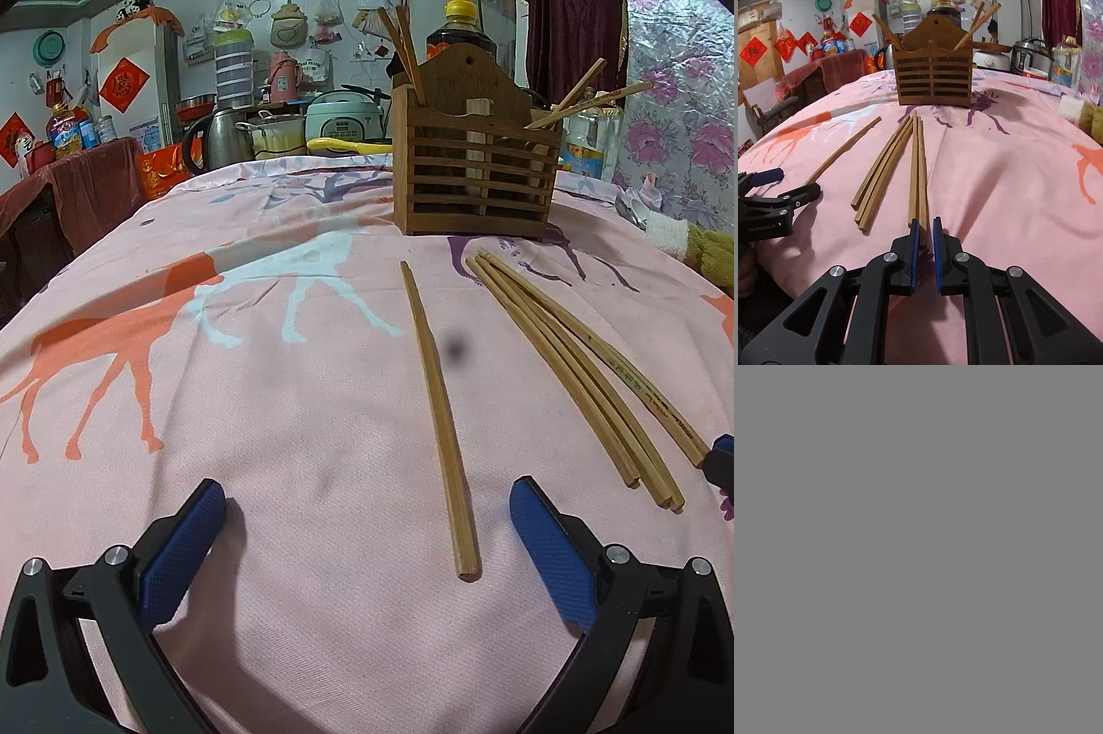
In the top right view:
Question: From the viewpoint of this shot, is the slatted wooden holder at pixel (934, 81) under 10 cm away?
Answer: no

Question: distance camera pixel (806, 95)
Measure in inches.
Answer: 65.8 in

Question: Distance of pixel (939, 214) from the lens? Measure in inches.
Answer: 5.2 in

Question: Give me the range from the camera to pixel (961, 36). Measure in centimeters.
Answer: 23.6 cm

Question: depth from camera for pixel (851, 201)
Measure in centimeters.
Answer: 15.2 cm

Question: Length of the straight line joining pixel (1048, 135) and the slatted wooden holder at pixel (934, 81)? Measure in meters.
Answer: 0.215 m

